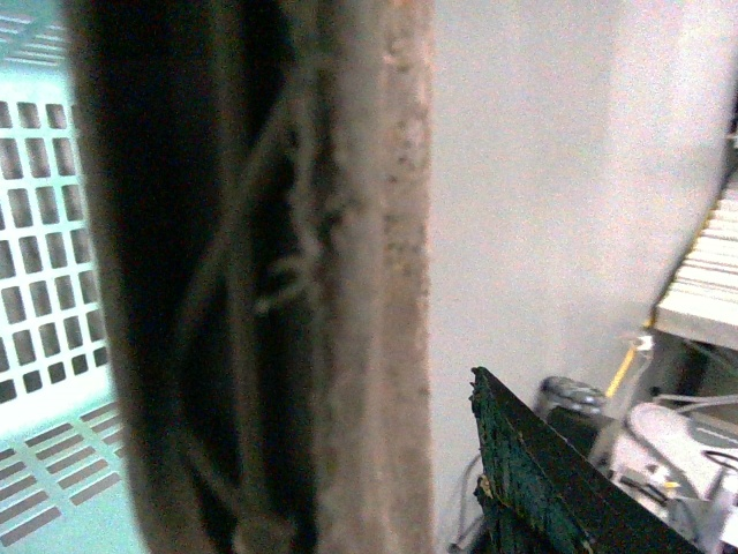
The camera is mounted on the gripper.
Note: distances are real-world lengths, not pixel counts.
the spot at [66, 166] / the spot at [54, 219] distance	3.4 cm.
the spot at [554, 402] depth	112.0 cm.
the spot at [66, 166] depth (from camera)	27.1 cm.
